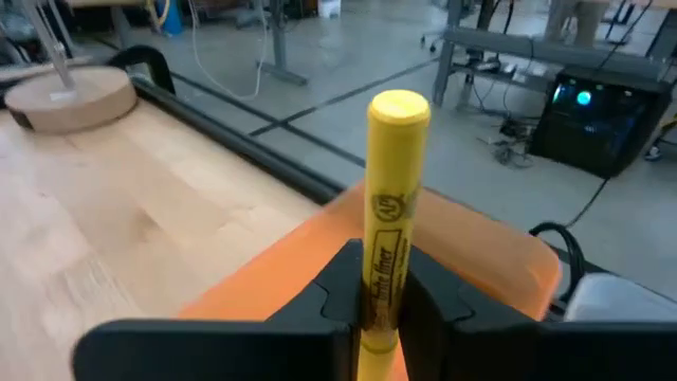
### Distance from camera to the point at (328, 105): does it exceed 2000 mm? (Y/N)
Y

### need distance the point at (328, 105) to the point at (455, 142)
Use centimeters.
Around 92.6 cm

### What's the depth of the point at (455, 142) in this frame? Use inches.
Around 82.0 in

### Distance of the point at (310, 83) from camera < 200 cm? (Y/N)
N

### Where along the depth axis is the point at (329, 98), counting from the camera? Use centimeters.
Around 254.3 cm

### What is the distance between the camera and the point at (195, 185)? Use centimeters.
Around 33.5 cm

